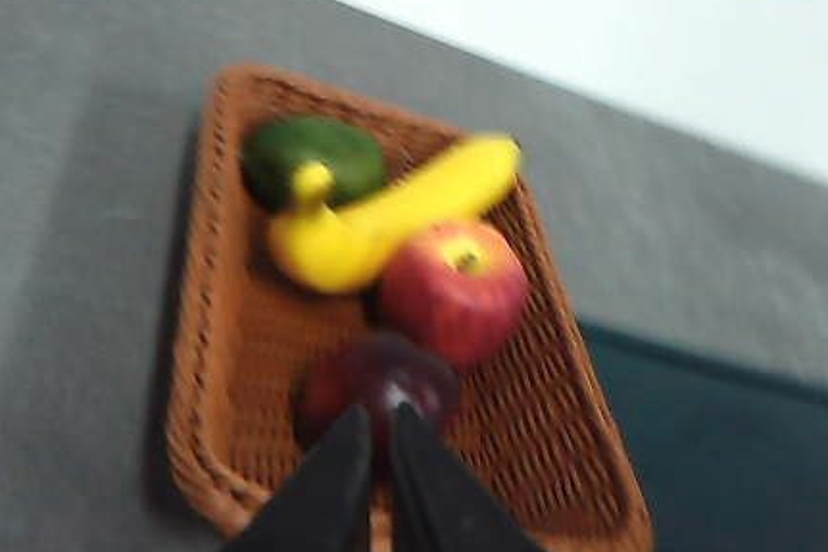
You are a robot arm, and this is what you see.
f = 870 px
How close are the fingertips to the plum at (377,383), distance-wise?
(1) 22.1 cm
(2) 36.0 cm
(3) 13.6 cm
(1)

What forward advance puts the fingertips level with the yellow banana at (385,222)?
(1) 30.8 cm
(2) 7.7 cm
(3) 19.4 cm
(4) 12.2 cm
(1)

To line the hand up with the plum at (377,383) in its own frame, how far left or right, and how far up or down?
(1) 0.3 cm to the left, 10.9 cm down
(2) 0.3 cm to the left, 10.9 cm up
(1)

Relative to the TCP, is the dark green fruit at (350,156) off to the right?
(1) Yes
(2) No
(2)

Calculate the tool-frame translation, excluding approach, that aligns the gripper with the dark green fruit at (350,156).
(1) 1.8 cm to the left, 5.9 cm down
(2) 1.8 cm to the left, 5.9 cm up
(1)

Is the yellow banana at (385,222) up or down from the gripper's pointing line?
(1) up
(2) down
(2)

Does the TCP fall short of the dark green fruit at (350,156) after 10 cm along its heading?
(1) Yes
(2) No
(1)

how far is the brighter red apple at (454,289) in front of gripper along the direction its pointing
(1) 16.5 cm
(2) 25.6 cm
(2)

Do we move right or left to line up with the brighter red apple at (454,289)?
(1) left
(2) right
(2)

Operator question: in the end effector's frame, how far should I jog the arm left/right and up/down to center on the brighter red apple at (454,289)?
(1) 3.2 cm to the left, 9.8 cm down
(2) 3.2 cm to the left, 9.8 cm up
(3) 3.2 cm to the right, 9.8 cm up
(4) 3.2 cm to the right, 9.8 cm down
(4)

